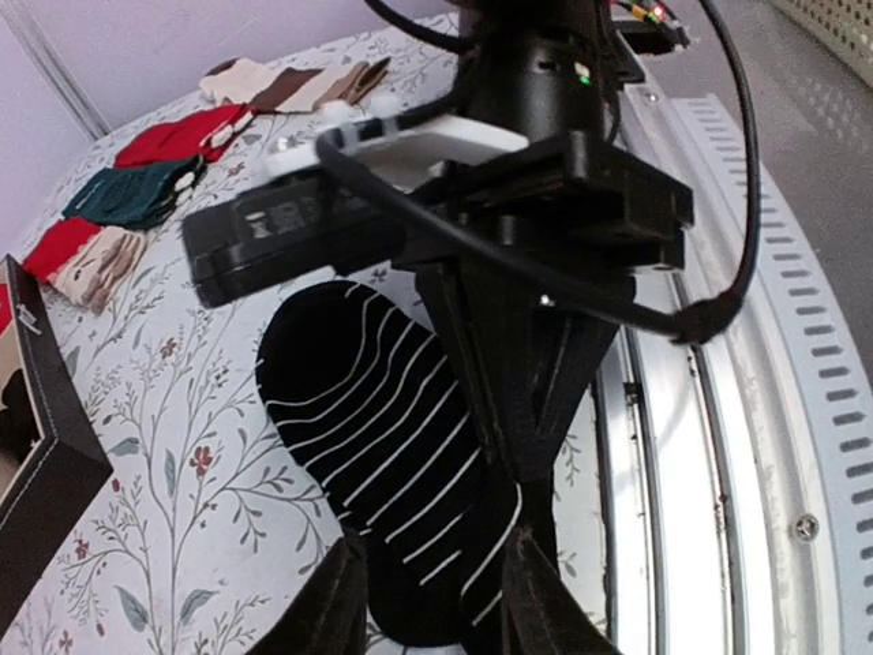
Question: which way to nudge the arm for the sock at column 79, row 258, left or right
Answer in a sentence.
Answer: For the sock at column 79, row 258, it's left.

Question: How far is the sock at column 79, row 258 beyond where the jaws currently end, along the gripper axis? Roughly is fine. Answer in a sentence.
Answer: The sock at column 79, row 258 is 0.26 meters ahead.

